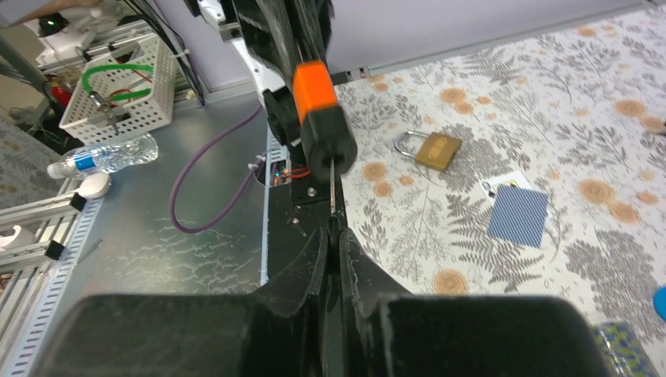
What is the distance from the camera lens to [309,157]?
149 mm

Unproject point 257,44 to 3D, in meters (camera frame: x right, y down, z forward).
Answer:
(-0.051, -0.096, 0.219)

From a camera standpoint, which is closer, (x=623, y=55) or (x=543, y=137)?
(x=543, y=137)

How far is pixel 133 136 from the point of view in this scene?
71.5 centimetres

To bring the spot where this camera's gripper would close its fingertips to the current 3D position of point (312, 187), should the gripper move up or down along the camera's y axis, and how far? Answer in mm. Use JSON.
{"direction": "up", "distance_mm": 26}

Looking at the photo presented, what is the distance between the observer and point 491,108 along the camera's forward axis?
1.899 ft

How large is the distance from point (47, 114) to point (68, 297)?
236.1 cm

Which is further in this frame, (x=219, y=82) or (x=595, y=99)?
(x=219, y=82)

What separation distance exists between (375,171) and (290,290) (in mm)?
479

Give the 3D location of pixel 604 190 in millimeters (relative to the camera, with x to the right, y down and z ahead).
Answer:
(355, -3, 445)

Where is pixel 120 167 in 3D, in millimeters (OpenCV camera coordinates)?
(-442, -51, 690)

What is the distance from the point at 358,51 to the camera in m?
0.779

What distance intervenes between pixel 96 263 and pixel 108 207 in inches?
4.86

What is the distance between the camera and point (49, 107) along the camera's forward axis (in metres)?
2.241

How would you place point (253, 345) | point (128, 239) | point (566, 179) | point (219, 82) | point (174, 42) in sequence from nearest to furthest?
point (253, 345)
point (566, 179)
point (128, 239)
point (174, 42)
point (219, 82)

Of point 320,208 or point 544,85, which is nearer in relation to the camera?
point 320,208

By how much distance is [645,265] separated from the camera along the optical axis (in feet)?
1.249

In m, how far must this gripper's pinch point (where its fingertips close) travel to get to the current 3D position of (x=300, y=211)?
0.382

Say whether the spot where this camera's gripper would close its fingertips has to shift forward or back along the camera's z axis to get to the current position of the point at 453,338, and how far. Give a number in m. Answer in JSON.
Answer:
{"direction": "back", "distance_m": 0.118}

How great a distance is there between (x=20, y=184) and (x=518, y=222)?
233.8cm

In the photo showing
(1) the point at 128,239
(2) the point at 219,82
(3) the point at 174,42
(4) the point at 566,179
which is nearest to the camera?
(4) the point at 566,179

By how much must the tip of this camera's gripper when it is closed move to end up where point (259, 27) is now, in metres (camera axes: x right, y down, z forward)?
(-0.046, -0.118, 0.055)

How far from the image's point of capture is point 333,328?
0.313 feet

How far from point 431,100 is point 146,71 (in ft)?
2.400

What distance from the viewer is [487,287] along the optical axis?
0.403m

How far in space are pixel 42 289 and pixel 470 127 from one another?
750 mm

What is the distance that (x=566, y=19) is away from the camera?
0.750 meters
